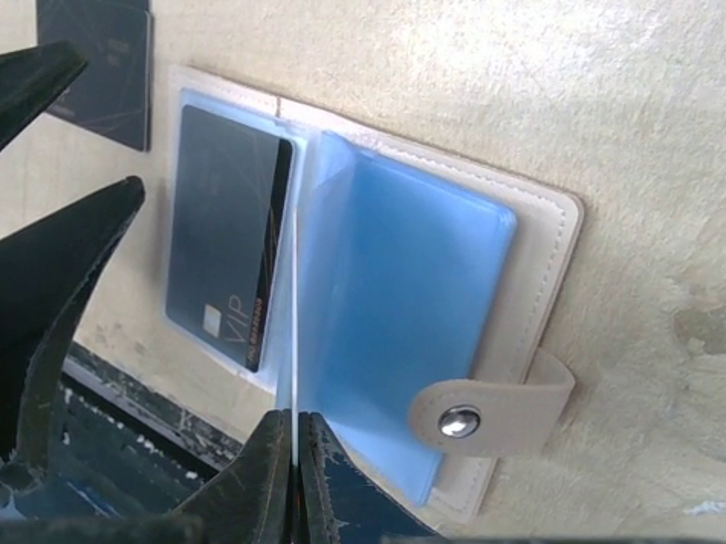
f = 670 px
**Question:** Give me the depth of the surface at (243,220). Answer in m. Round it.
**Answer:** 0.23

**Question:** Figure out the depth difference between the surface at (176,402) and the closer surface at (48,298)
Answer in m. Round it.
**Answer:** 0.07

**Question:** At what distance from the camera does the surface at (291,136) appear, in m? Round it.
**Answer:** 0.21

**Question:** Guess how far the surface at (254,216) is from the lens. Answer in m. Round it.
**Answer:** 0.22

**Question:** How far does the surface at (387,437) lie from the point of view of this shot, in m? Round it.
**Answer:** 0.21

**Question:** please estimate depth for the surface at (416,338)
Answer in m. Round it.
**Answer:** 0.19

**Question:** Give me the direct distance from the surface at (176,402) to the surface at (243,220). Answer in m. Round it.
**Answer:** 0.11

